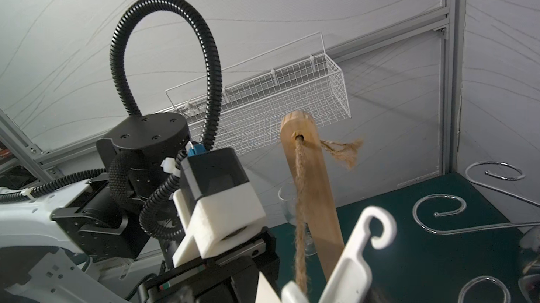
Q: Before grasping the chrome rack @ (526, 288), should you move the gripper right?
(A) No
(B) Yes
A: B
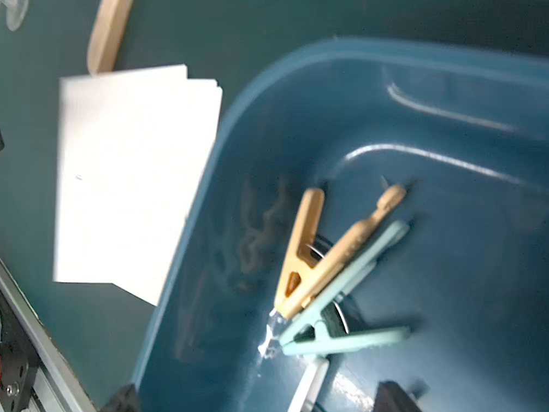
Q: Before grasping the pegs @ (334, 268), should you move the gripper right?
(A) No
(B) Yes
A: B
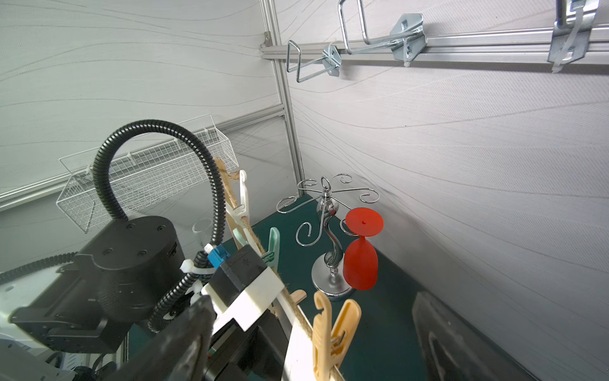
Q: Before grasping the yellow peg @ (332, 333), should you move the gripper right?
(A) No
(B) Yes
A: B
